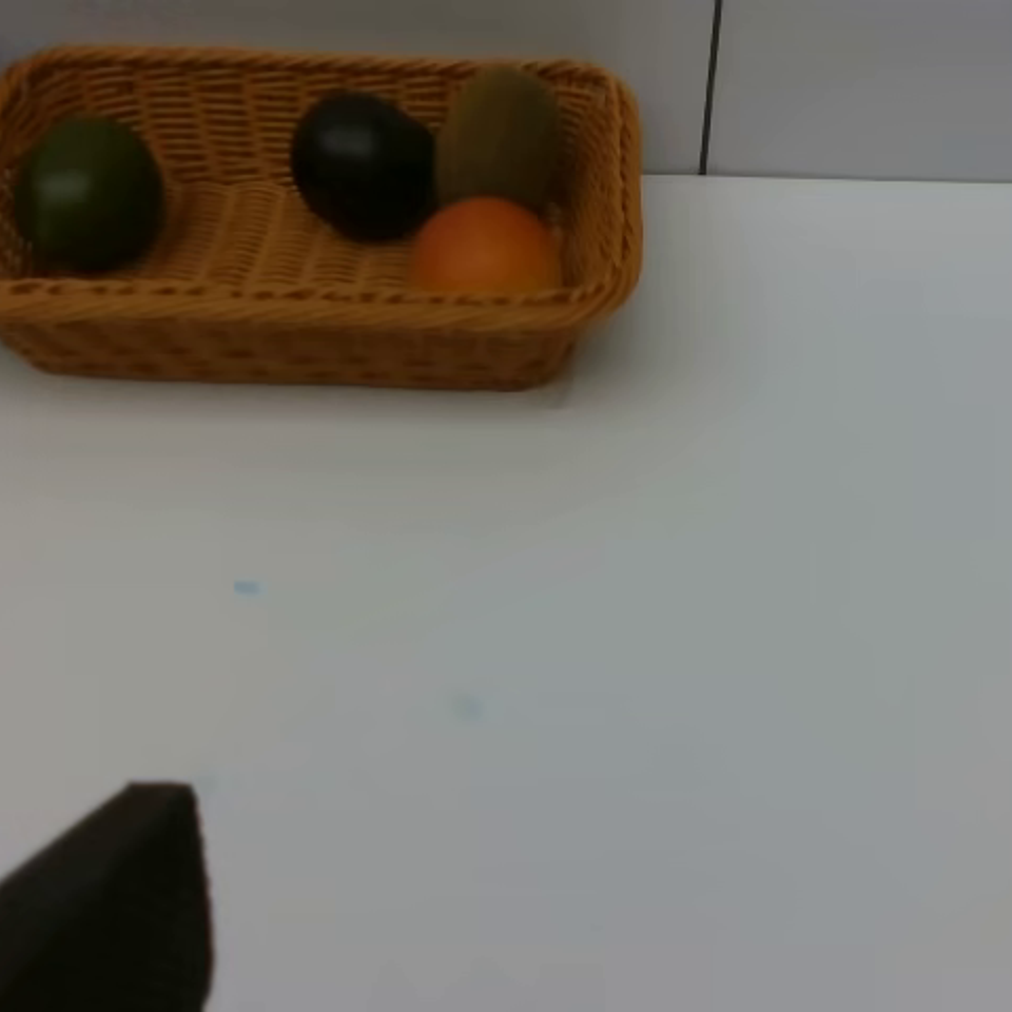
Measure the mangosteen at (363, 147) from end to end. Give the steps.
Actual size ≈ 6.8 cm
Opposite edges: (363, 93), (363, 241)
Size in the image = 241 − 93 = 148 px
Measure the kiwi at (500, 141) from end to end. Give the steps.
Actual size ≈ 6.6 cm
Opposite edges: (495, 197), (507, 65)
Size in the image = √((507 − 495)² + (197 − 65)²) = 133 px
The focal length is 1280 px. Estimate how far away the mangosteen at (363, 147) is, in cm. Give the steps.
Depth = focal length × actual size ÷ size in the image = 1280 × 6.8 ÷ 148 = 58.8 cm
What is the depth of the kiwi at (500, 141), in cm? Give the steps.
Depth = focal length × actual size ÷ size in the image = 1280 × 6.6 ÷ 133 = 63.5 cm
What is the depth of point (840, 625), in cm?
48.5
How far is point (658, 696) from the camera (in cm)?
45.8
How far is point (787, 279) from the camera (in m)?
0.64
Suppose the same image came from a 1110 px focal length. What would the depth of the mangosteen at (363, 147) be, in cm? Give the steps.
Depth = focal length × actual size ÷ size in the image = 1110 × 6.8 ÷ 148 = 51.0 cm
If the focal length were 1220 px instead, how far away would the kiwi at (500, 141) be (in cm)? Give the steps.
Depth = focal length × actual size ÷ size in the image = 1220 × 6.6 ÷ 133 = 60.5 cm
